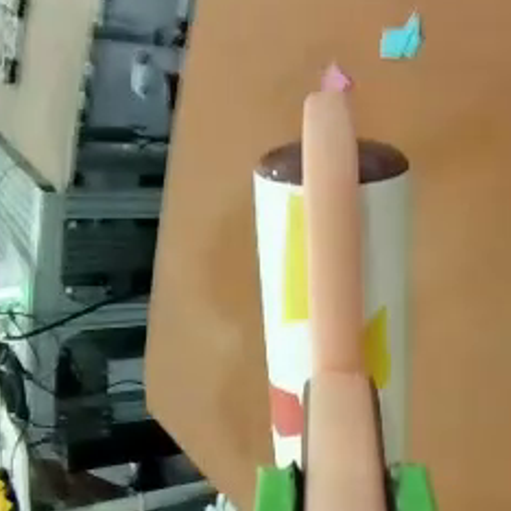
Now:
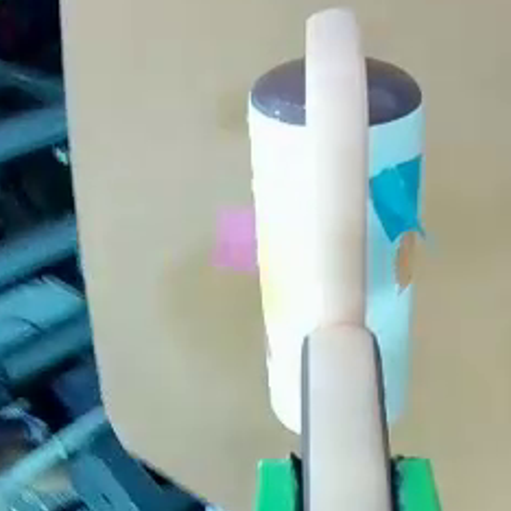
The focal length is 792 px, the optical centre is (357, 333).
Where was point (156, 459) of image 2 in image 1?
[167, 412]
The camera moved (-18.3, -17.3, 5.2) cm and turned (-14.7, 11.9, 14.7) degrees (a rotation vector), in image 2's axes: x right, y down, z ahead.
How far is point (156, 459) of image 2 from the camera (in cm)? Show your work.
In image 1: (167, 412)
Lens distortion: too large to triangulate
Depth by eye: about 73.8 cm
